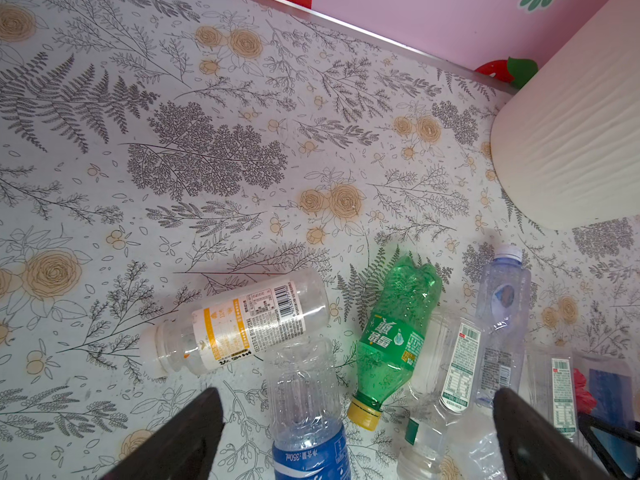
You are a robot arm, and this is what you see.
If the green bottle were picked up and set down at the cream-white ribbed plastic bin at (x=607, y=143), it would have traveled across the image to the right.
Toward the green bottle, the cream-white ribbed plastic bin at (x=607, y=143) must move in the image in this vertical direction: down.
